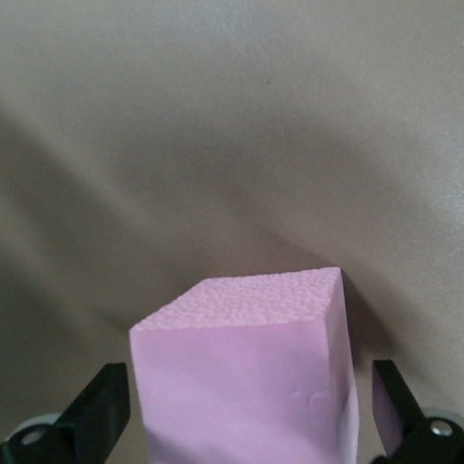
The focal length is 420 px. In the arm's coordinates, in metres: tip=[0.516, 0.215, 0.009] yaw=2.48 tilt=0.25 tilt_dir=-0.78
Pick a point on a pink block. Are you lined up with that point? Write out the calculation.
Pink block: at (244, 363)
Going straight down, the gripper lands at: (251, 366)
Gap right in the image ~ 0.015 m
Gap up in the image ~ 0.026 m
Image right, in the arm's axes = (cos(yaw), sin(yaw)) = (cos(2.48), sin(2.48)) = (-0.789, 0.614)
Image up, in the arm's axes = (-sin(yaw), cos(yaw)) = (-0.614, -0.789)
Move = gap right * image right + gap up * image up = 0.015 * (-0.789, 0.614) + 0.026 * (-0.614, -0.789) = (-0.028, -0.011) m
New position = tip + move = (0.516, 0.215) + (-0.028, -0.011) = (0.488, 0.204) m
Length of the move = sqrt((-0.028)**2 + (-0.011)**2) = 0.030 m
Lined up (within 0.02 m)? 0.030 >= 0.02, so no
